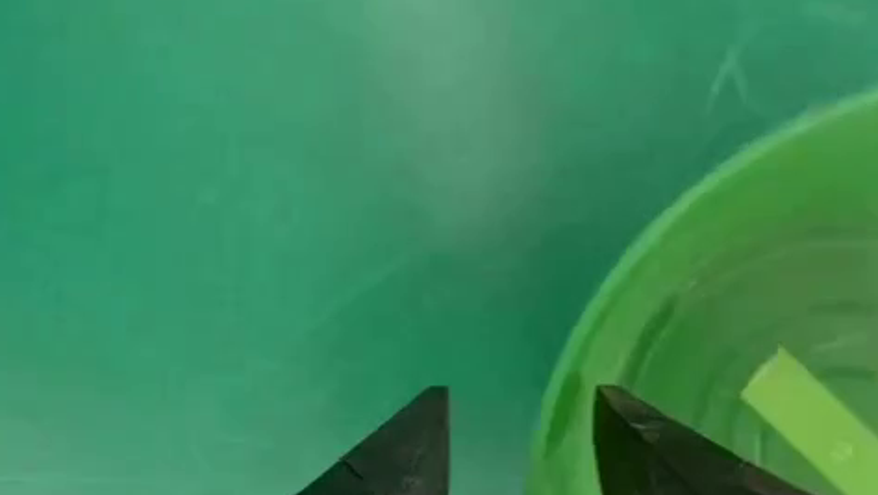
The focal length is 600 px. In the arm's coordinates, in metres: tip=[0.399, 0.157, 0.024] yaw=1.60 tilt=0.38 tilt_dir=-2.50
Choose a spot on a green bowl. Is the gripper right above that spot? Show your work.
Green bowl: pixel (862, 253)
Where the gripper would land: (546, 397)
Offset right in the image ≈ 0.064 m
Offset up in the image ≈ 0.031 m
Image right, in the arm's axes = (cos(yaw), sin(yaw)) = (cos(1.60), sin(1.60)) = (-0.029, 1.000)
Image up, in the arm's axes = (-sin(yaw), cos(yaw)) = (-1.000, -0.029)
Move = offset right × image right + offset up × image up = 0.064 × (-0.029, 1.000) + 0.031 × (-1.000, -0.029) = (-0.033, 0.063) m
Goal = tip + move = (0.399, 0.157) + (-0.033, 0.063) = (0.366, 0.220) m
Distance to move = √((-0.033)² + 0.063²) = 0.071 m
Lined up (within 0.02 m)? 0.071 ≥ 0.02, so no
